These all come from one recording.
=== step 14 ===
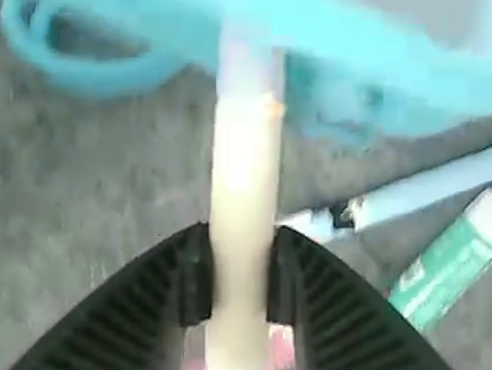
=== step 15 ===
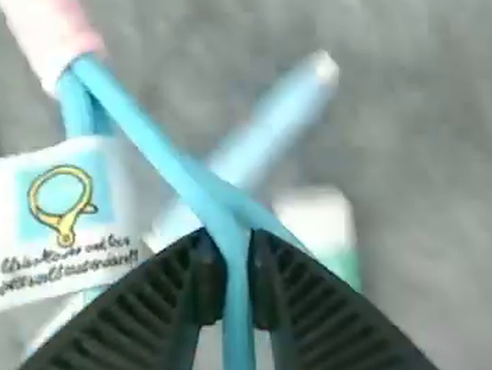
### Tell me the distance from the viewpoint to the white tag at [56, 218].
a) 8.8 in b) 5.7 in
b

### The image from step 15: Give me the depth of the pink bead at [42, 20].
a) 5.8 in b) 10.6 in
a

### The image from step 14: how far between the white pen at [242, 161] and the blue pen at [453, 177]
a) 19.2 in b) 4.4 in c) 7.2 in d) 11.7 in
b

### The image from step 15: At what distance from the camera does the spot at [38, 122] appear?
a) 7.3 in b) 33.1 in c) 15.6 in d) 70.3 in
a

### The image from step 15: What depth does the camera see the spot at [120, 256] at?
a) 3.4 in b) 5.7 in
b

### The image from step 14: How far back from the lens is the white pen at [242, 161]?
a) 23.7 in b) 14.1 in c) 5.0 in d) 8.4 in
c

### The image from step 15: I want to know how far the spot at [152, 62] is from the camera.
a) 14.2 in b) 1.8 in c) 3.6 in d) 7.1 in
d

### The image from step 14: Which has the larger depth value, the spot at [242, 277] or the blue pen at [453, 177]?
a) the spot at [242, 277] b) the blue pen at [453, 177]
b

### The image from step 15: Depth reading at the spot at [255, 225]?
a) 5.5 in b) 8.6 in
a

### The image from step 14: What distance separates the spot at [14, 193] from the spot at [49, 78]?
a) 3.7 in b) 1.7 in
b

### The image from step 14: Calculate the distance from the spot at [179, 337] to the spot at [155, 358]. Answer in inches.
0.4 in.

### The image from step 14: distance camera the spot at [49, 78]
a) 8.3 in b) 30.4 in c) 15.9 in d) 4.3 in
a

